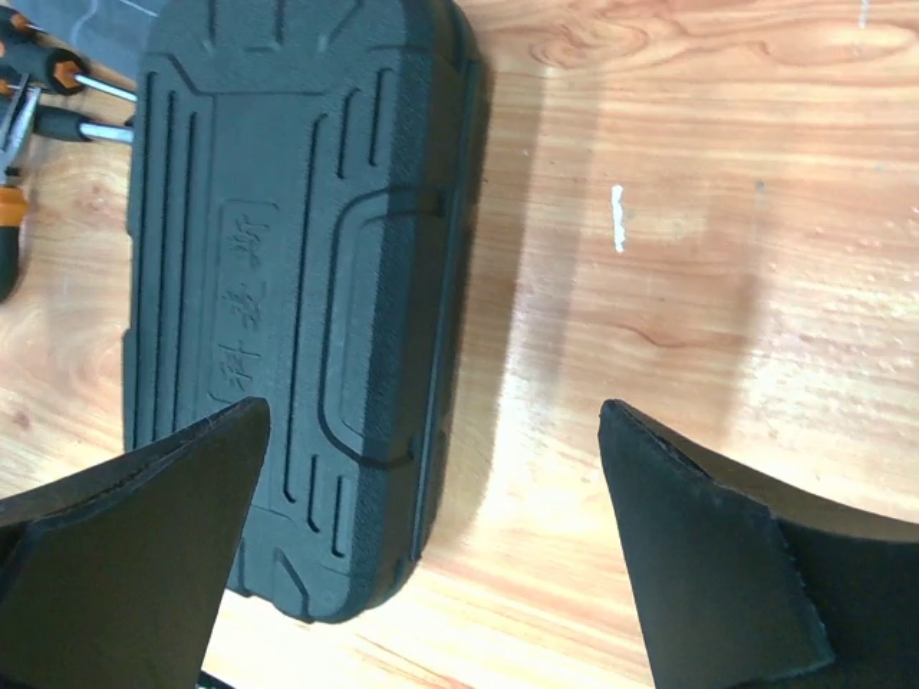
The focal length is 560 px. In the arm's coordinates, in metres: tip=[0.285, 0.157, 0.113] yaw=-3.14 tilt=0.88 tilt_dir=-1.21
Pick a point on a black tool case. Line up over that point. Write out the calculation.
Black tool case: at (308, 161)
Where the gripper would land: (530, 373)
Gap right in the picture ≈ -0.063 m
Gap up in the picture ≈ 0.080 m
Picture right, in the arm's axes = (cos(yaw), sin(yaw)) = (cos(-3.14), sin(-3.14)) = (-1.000, -0.002)
Picture up, in the arm's axes = (-sin(yaw), cos(yaw)) = (0.002, -1.000)
Move = gap right × picture right + gap up × picture up = -0.063 × (-1.000, -0.002) + 0.080 × (0.002, -1.000) = (0.063, -0.080) m
Goal = tip + move = (0.285, 0.157) + (0.063, -0.080) = (0.348, 0.077) m
Distance to move = √(0.063² + (-0.080)²) = 0.102 m
Lined up before the move (within 0.02 m)? 0.102 ≥ 0.02, so no
